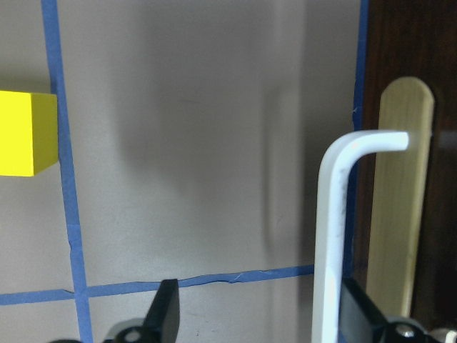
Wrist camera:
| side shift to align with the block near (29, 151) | Left: 136 mm |
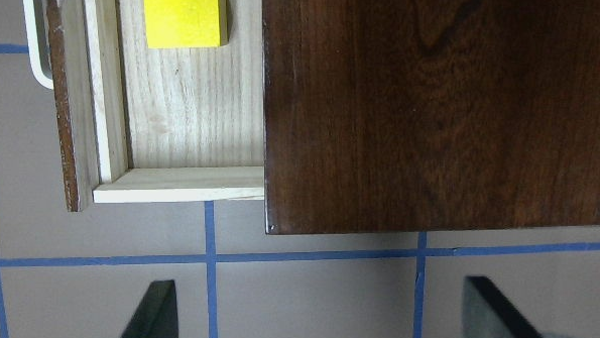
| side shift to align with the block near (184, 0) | Left: 76 mm |
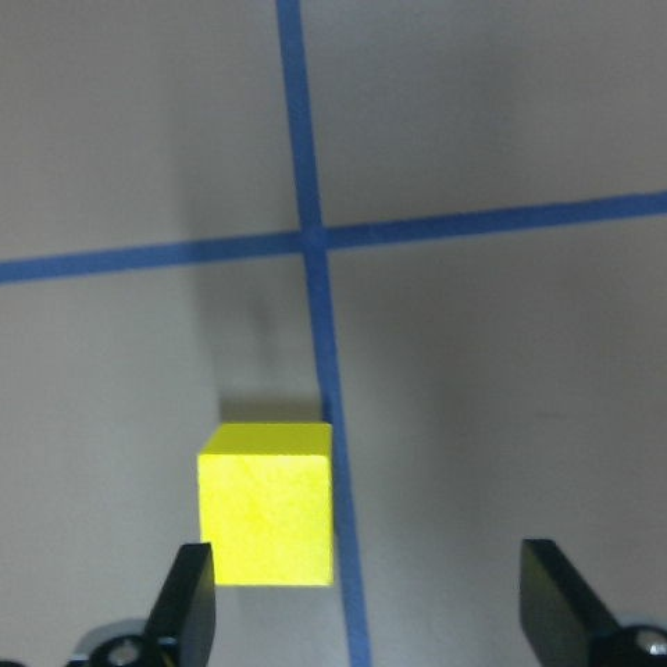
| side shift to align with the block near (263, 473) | Left: 32 mm |
